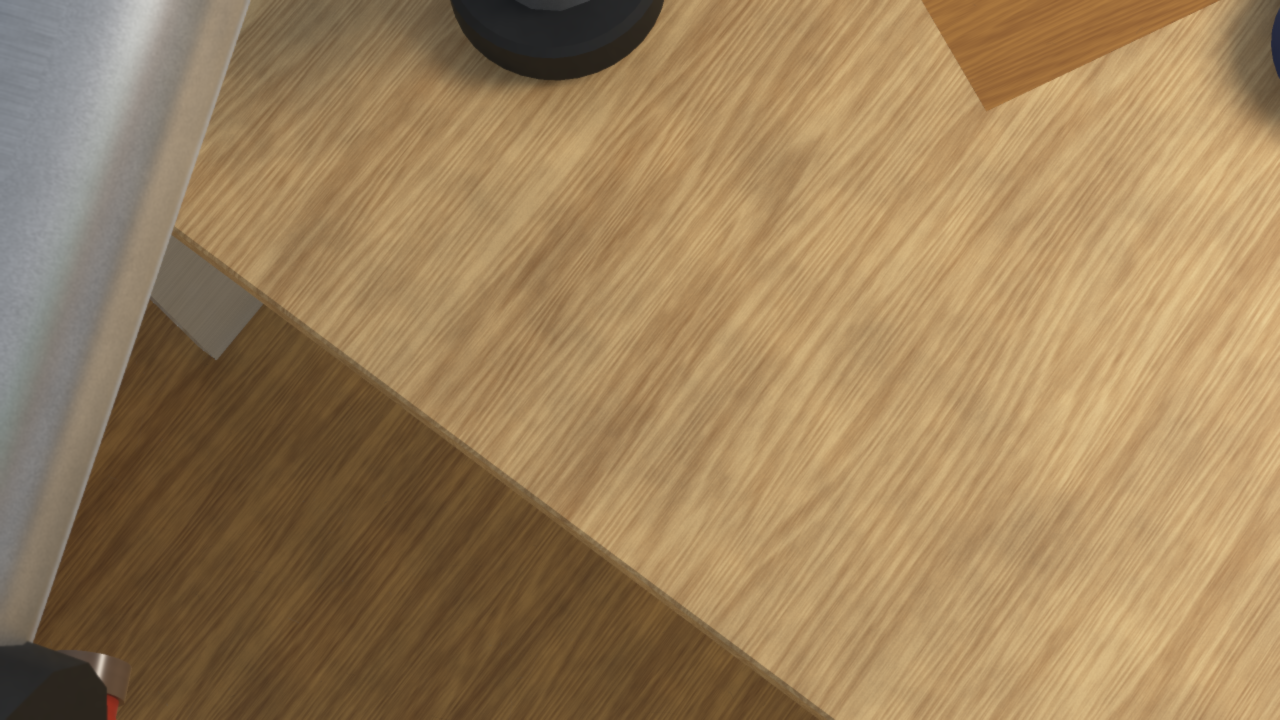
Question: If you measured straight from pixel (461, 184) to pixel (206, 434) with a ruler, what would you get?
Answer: Pixel (461, 184) and pixel (206, 434) sit about 0.69 meters from each other.

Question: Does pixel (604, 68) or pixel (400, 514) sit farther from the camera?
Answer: Between pixel (604, 68) and pixel (400, 514), the more distant from the lens is pixel (400, 514).

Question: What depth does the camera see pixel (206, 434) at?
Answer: The range from the camera to pixel (206, 434) is 1.53 meters.

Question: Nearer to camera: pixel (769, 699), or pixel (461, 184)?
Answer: For pixel (769, 699) versus pixel (461, 184), closer to the camera is pixel (461, 184).

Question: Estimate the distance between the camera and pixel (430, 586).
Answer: The camera's distance to pixel (430, 586) comes out to 1.49 meters.

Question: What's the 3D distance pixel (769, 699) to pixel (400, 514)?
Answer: The Euclidean distance from pixel (769, 699) to pixel (400, 514) measures 0.34 meters.

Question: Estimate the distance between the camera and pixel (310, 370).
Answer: Looking through the camera, pixel (310, 370) is about 1.54 meters away.

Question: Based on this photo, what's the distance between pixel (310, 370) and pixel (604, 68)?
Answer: From pixel (310, 370) to pixel (604, 68) it is 0.69 meters.

